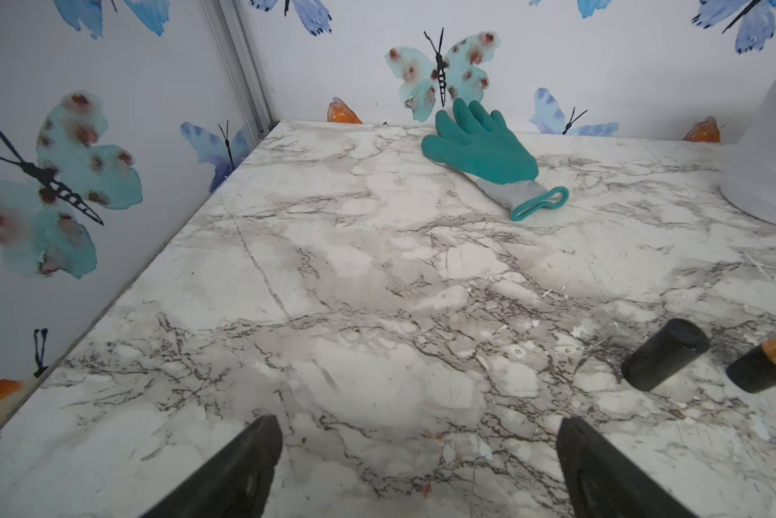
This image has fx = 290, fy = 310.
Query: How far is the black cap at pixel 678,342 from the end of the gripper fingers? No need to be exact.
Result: 14 cm
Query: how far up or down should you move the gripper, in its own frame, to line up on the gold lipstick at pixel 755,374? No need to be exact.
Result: 4 cm down
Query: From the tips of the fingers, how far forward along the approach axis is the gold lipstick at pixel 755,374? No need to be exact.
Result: 6 cm
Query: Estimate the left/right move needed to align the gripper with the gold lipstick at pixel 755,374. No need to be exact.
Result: 19 cm right
